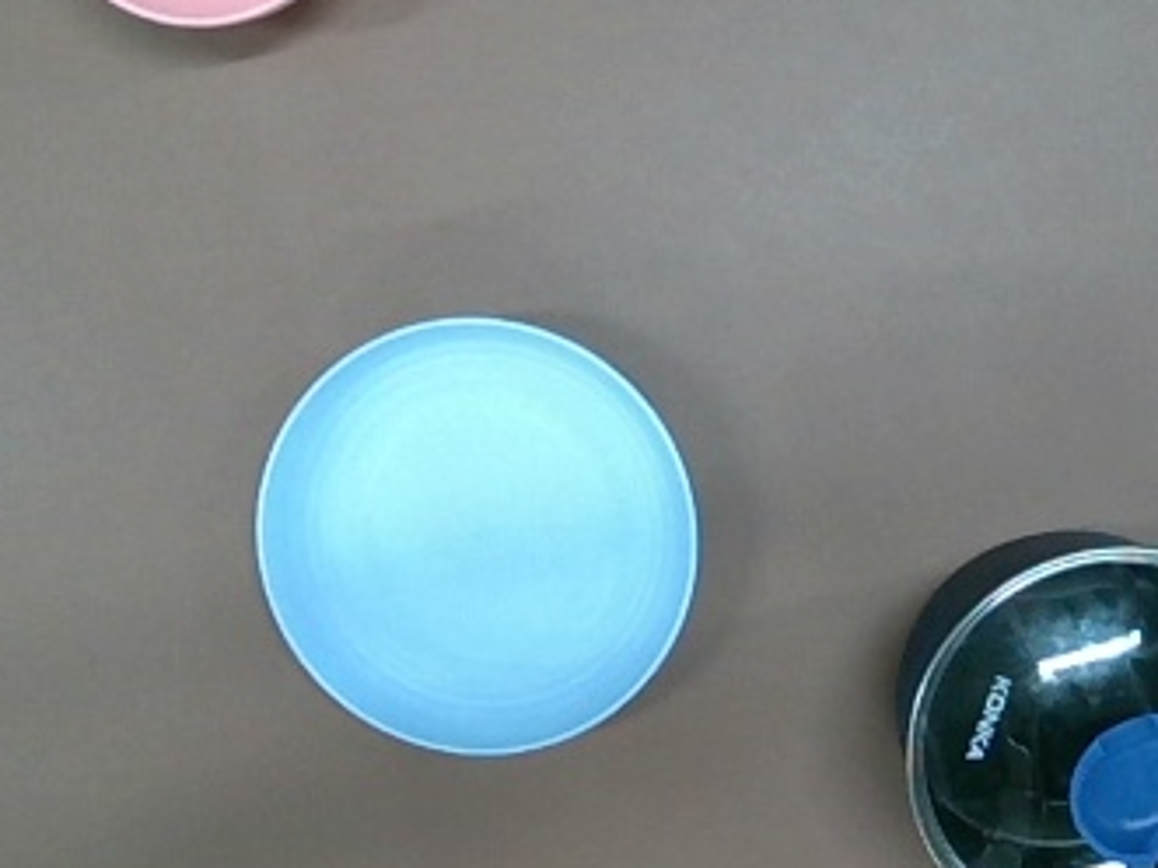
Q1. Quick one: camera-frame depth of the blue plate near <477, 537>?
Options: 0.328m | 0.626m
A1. 0.626m

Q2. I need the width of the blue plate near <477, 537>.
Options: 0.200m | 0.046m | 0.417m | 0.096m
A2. 0.200m

